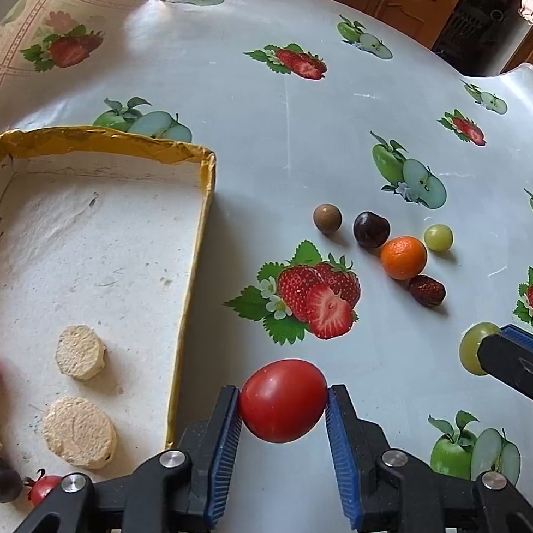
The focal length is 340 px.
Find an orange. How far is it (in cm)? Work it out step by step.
Location: (403, 255)
Edge pixels: (394, 237), (413, 276)
Apparent size = sqrt((413 - 394)**2 + (276 - 237)**2) = 43 px
Actual size ~ 3.2 cm
Depth = focal length * actual size / apparent size = 340 * 3.2 / 43 = 25.3 cm
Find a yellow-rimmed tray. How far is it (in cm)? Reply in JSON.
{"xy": [64, 227], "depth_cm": 20.1}
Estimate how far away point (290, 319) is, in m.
0.22
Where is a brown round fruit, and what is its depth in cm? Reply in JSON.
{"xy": [327, 215], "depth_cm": 23.9}
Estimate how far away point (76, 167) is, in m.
0.21
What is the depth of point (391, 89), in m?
0.34
